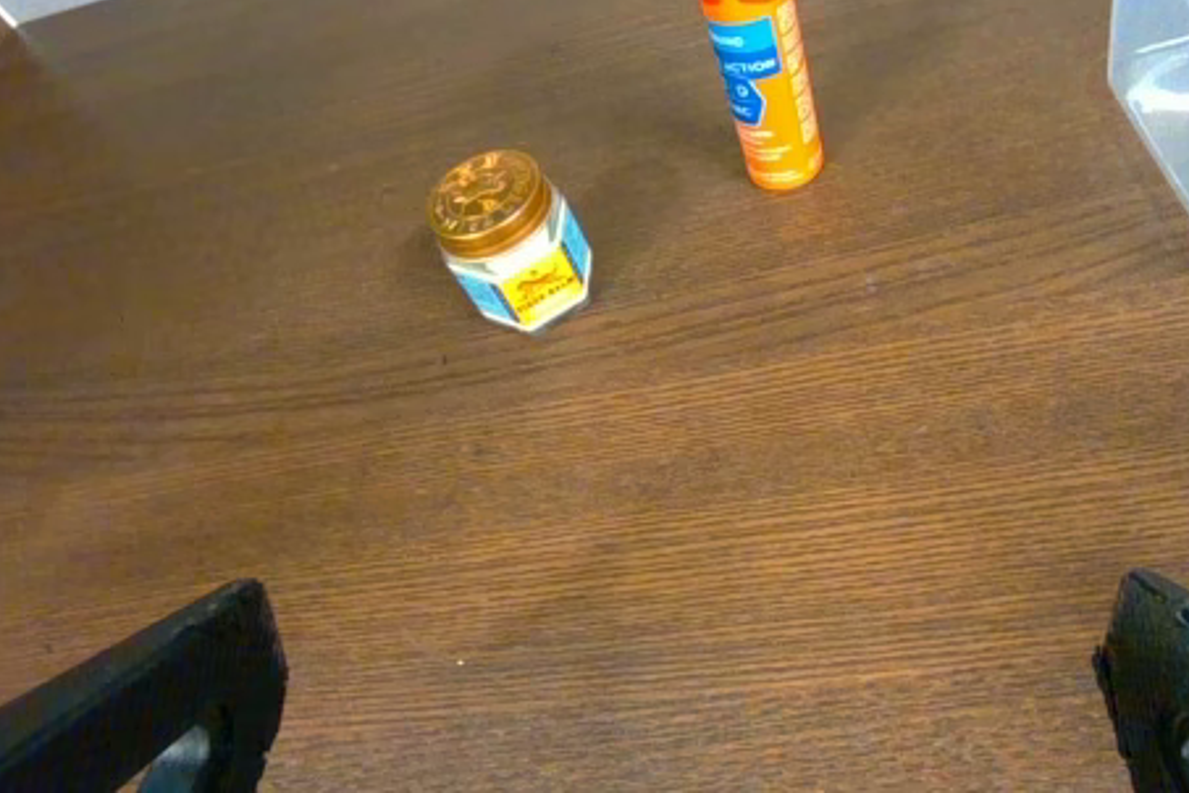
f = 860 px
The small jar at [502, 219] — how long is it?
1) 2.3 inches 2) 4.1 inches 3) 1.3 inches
1
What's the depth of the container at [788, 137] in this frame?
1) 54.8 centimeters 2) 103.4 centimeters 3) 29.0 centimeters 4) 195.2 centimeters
3
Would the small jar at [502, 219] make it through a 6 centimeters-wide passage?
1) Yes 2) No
1
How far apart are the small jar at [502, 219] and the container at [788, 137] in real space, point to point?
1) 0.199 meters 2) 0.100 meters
2
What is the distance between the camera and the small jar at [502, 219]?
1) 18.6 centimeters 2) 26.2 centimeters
2
